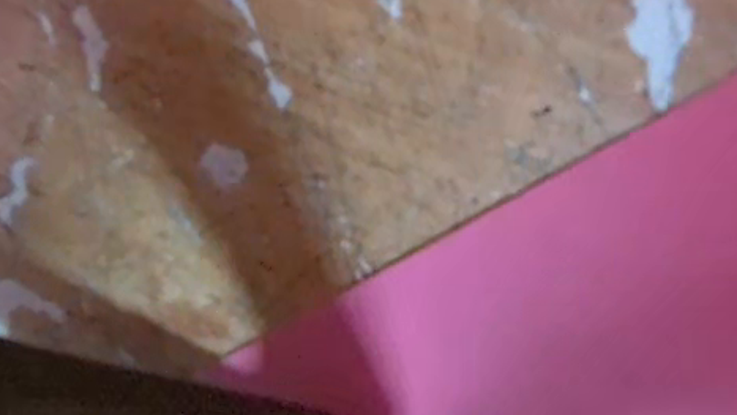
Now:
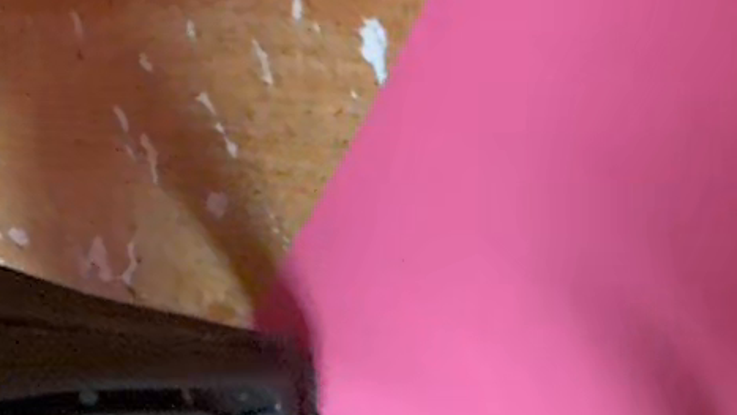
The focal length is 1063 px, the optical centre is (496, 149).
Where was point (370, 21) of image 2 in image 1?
out of view
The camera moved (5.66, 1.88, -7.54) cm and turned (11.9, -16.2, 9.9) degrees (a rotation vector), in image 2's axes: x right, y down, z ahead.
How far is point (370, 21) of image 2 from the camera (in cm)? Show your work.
Same point in image 1: out of view, so can't triangulate
Estimated depth ≈ 15.9 cm
